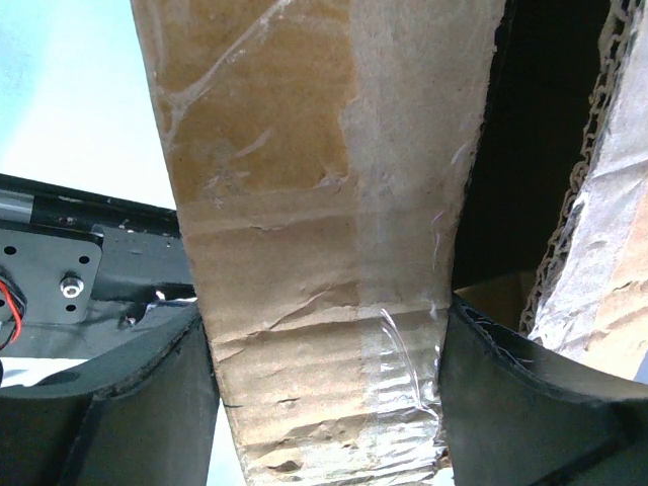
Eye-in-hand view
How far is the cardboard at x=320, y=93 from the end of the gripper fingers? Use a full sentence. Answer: The gap from the gripper tips to the cardboard at x=320, y=93 is around 8.5 centimetres.
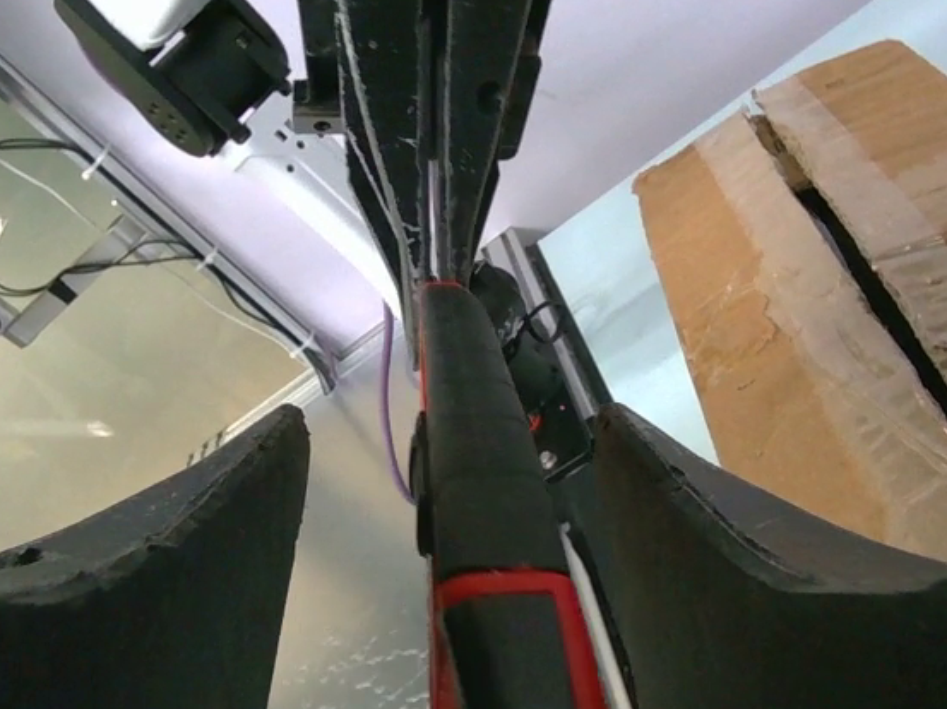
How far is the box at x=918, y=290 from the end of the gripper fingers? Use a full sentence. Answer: The gap from the gripper tips to the box is around 16.5 centimetres.
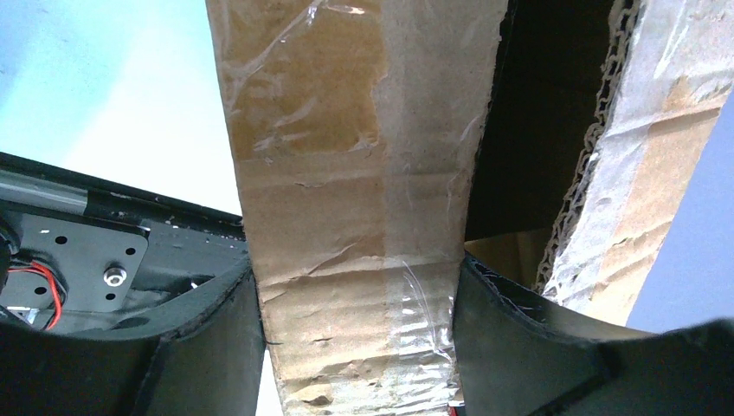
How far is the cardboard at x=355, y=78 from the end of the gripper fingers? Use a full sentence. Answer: The gap from the gripper tips to the cardboard at x=355, y=78 is around 8.0 centimetres.
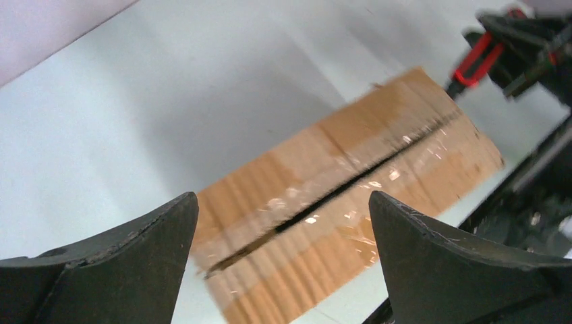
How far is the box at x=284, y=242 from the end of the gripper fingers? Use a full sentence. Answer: The gap from the gripper tips to the box is around 10.9 centimetres.
